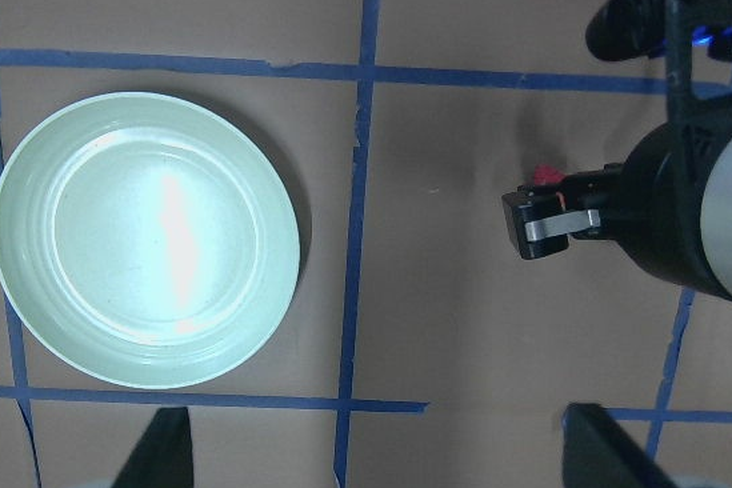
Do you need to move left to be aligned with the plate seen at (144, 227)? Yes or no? Yes
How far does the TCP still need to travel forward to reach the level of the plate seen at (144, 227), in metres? Roughly 0.265 m.
